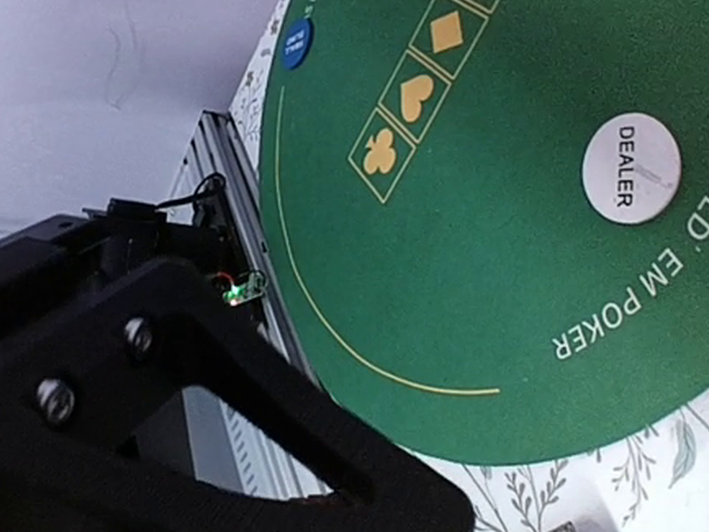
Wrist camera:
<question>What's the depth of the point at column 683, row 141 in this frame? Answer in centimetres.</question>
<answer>about 19.8 centimetres</answer>
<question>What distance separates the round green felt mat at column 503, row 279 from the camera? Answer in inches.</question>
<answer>about 10.7 inches</answer>
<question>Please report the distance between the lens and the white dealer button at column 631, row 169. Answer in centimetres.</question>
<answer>about 21.6 centimetres</answer>
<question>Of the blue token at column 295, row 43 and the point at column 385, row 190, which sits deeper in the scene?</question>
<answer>the blue token at column 295, row 43</answer>
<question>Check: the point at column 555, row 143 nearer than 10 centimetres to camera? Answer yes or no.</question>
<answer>no</answer>
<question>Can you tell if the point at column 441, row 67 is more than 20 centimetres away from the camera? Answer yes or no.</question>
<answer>yes</answer>
